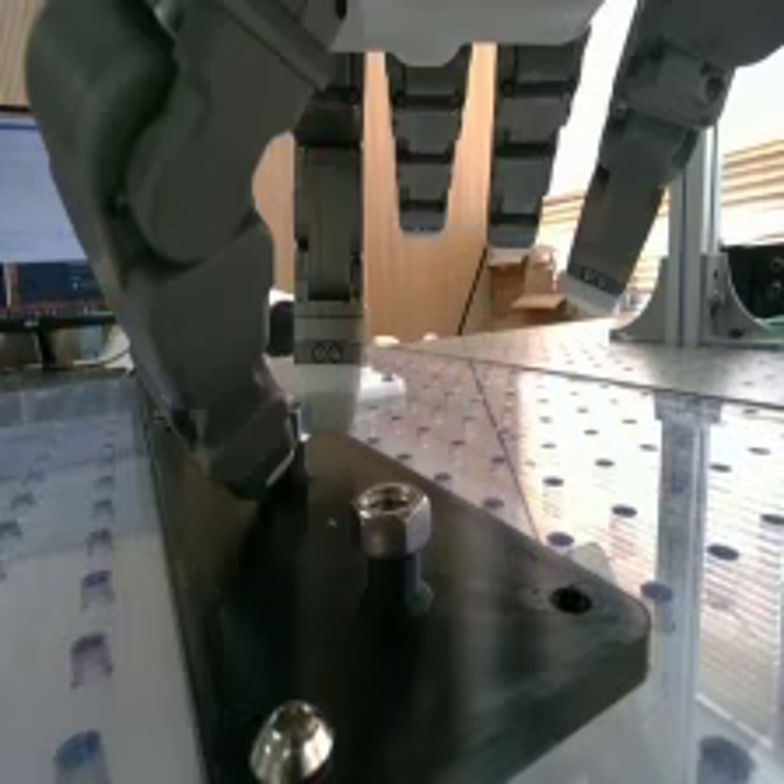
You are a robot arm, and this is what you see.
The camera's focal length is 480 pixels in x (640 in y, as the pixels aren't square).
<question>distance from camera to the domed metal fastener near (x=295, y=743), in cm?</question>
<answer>Somewhere near 6 cm.</answer>
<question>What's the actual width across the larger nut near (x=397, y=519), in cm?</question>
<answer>Just about 1 cm.</answer>
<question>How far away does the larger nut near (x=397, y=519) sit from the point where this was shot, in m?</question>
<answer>Around 0.08 m.</answer>
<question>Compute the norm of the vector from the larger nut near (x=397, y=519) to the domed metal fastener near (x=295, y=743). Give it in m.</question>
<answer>Estimated: 0.03 m.</answer>
